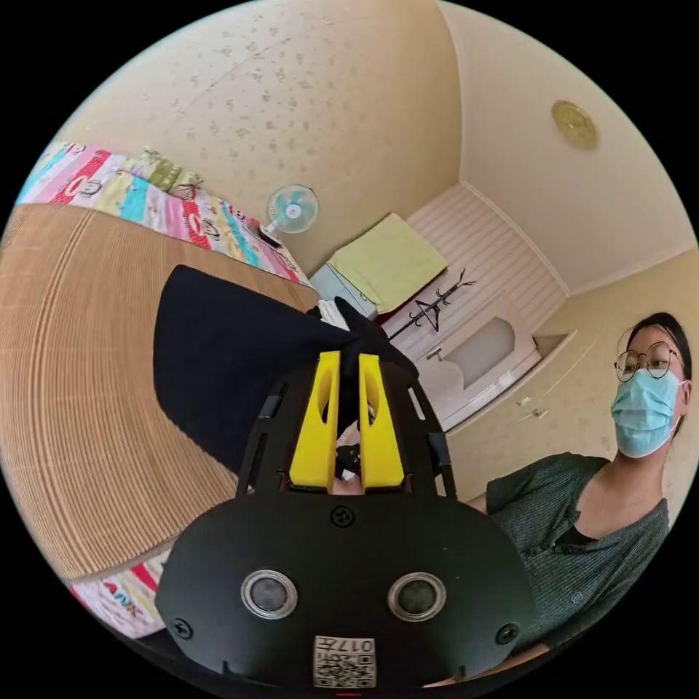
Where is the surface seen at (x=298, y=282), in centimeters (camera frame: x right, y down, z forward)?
(-40.2, -55.4, 143.8)

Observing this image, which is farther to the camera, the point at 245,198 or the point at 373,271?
the point at 373,271

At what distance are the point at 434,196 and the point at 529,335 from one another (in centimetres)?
269.8

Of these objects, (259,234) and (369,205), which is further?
(369,205)

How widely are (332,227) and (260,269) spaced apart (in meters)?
1.650

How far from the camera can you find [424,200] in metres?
2.697

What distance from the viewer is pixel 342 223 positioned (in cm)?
230.5

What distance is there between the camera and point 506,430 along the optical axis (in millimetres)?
1222

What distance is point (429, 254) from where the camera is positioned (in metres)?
2.463

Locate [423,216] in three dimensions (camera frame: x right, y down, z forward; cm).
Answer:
(113.8, -226.4, 275.6)

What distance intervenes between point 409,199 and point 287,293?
2714 mm

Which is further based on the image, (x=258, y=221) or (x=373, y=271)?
(x=373, y=271)

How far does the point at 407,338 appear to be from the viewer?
2833 millimetres

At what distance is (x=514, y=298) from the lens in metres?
2.325

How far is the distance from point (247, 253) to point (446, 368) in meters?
2.603

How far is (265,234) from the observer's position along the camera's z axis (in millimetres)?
1474

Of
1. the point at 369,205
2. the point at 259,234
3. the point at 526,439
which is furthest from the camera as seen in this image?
the point at 369,205

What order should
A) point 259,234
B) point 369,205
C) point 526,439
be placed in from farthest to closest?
point 369,205
point 259,234
point 526,439

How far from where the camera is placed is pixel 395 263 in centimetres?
257.9

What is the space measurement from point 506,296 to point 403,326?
5.254ft

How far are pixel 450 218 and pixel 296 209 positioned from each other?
2.554 meters

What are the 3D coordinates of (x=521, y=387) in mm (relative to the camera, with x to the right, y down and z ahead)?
(1557, 284, 1505)

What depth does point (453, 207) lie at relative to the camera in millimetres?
2599
